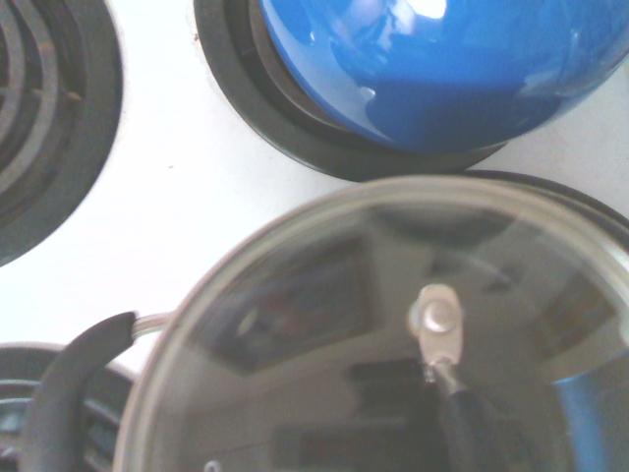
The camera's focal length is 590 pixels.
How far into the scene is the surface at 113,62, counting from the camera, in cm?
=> 28.1 centimetres
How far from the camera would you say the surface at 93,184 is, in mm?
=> 280 millimetres
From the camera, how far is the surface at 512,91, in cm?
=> 20.1 centimetres
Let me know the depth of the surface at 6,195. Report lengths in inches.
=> 10.8 inches
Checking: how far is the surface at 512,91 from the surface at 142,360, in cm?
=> 19.7 centimetres
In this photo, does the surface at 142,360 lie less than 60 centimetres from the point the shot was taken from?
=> Yes
